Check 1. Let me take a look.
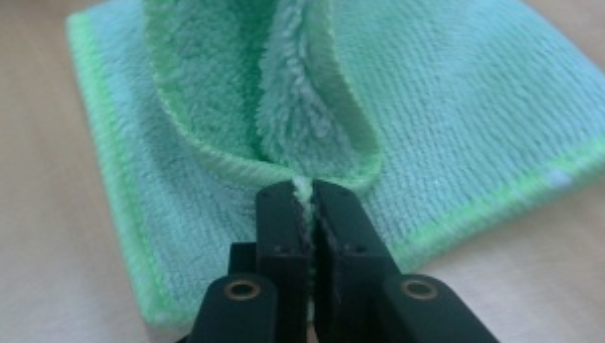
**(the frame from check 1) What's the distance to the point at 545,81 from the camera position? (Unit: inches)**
about 4.1 inches

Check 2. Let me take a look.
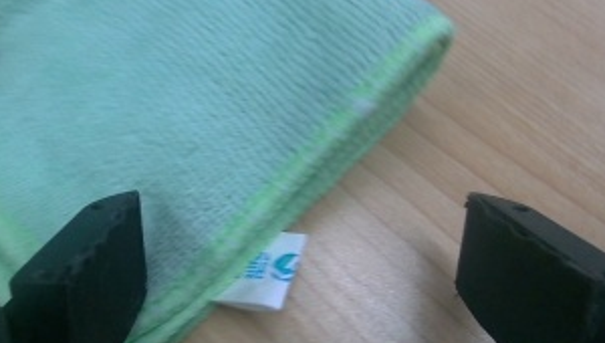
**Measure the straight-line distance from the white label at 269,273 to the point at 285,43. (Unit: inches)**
about 2.1 inches

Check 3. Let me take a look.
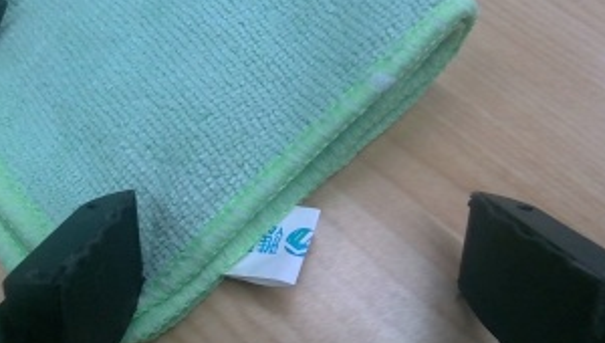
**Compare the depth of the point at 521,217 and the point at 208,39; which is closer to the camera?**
the point at 521,217

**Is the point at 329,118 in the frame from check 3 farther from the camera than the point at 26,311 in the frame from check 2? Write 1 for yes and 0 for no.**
1

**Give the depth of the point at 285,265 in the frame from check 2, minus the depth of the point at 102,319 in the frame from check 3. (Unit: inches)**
1.4 inches

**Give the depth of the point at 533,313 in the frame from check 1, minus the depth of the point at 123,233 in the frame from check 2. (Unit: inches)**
1.3 inches

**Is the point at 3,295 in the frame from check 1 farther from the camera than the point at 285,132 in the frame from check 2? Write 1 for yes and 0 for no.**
1

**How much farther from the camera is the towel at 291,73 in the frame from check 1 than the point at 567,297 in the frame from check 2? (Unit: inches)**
1.4 inches

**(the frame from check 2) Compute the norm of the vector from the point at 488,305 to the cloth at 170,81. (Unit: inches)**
about 3.3 inches

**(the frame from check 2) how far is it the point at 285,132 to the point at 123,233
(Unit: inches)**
about 1.6 inches

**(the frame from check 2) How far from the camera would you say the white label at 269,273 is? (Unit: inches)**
about 4.0 inches

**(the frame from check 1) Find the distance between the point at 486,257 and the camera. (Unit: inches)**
about 4.3 inches

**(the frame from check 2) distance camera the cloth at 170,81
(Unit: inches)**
about 4.2 inches

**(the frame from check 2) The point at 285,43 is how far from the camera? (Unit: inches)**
about 4.1 inches

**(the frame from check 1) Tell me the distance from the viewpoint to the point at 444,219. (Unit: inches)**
about 3.8 inches

